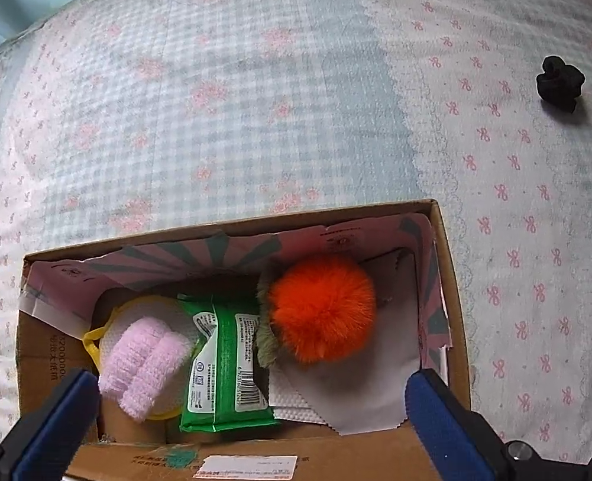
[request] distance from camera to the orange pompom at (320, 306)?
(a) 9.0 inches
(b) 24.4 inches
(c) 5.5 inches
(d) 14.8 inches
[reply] (a)
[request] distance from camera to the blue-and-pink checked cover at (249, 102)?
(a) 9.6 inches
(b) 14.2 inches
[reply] (b)
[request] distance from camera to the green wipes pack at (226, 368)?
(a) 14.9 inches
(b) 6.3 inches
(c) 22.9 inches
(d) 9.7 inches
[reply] (d)
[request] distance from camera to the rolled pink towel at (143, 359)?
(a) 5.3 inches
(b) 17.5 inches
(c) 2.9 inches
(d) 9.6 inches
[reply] (d)
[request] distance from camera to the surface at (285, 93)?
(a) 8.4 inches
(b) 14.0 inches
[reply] (b)
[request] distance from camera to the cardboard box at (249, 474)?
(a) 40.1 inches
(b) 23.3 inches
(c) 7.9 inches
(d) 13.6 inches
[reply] (c)
